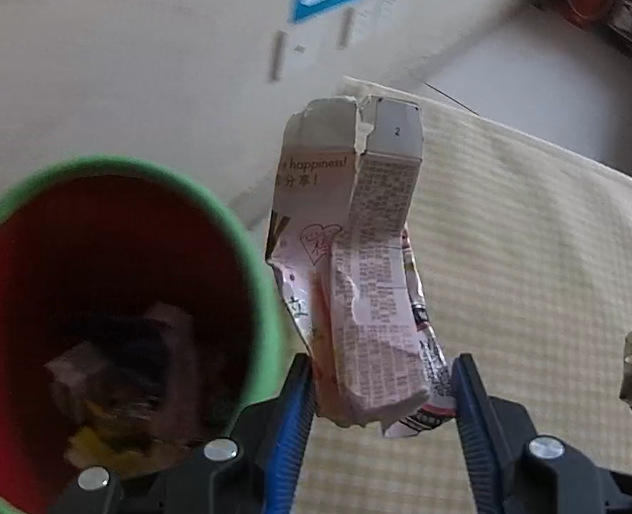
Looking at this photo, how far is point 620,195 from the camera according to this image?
38.3 centimetres

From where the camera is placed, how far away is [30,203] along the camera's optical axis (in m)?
0.267

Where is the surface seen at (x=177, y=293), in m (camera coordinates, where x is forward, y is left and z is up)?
(0.379, 0.124, -0.032)

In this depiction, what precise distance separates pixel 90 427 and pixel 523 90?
1.494 meters

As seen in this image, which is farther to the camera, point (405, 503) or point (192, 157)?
point (192, 157)

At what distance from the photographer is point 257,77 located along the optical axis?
0.590 m

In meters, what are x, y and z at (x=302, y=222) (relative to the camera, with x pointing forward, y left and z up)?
(0.126, 0.004, 0.010)

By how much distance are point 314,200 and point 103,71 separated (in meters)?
0.366

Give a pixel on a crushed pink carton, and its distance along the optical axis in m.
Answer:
(360,279), 0.122 m

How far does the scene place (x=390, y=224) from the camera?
0.133m

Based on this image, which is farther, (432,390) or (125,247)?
(125,247)

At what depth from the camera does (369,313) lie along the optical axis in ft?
0.378

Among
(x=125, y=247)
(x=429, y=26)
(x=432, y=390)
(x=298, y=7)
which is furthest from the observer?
(x=429, y=26)

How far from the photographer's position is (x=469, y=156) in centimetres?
37.4

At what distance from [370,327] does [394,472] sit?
0.156 meters

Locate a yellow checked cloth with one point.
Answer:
(567,265)

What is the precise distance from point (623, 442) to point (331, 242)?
0.282m

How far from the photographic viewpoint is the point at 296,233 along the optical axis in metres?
0.127

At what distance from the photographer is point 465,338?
27.7 cm
